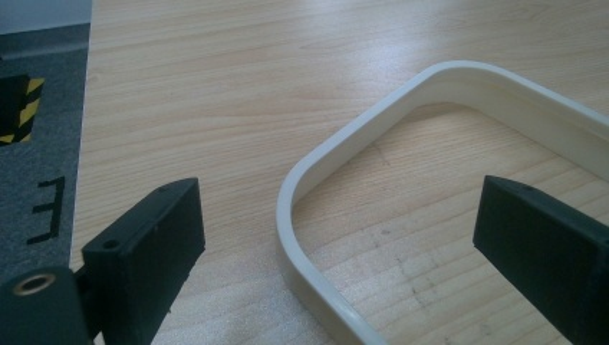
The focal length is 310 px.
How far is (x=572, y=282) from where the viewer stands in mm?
65

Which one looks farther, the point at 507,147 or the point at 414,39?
the point at 414,39

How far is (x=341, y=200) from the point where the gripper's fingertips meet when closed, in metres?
0.06

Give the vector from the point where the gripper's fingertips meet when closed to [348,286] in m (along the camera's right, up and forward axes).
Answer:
(0.010, -0.045, 0.028)

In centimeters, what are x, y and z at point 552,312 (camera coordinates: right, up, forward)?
(5.6, -3.2, 7.0)

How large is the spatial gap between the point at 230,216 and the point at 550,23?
13.08 inches

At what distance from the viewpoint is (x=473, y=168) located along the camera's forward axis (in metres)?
0.18

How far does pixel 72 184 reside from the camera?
867 mm

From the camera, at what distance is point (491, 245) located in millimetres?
89

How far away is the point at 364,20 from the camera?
0.28m

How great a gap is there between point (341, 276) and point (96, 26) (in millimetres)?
285

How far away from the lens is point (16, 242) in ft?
2.53

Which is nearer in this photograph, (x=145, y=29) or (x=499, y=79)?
(x=499, y=79)

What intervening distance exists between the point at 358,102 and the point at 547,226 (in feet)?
0.52

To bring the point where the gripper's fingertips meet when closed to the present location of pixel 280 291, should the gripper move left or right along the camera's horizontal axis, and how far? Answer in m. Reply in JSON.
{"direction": "left", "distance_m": 0.021}

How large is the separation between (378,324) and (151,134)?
16.6cm

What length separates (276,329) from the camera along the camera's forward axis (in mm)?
131

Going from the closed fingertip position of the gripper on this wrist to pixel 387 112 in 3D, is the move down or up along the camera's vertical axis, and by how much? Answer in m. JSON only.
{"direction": "up", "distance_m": 0.041}

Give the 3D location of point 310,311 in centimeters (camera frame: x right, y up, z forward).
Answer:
(0.2, -5.9, 13.1)

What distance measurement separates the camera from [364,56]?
0.25m

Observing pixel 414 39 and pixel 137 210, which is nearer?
pixel 137 210

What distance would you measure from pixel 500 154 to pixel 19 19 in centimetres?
161.0

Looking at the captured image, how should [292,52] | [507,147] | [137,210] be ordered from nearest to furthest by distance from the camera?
[137,210]
[507,147]
[292,52]

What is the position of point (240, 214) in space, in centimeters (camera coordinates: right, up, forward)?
(-3.4, -2.2, 16.3)

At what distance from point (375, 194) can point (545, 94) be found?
0.11 metres

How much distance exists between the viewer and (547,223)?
0.07 metres

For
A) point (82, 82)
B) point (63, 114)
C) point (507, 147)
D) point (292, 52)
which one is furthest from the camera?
point (82, 82)
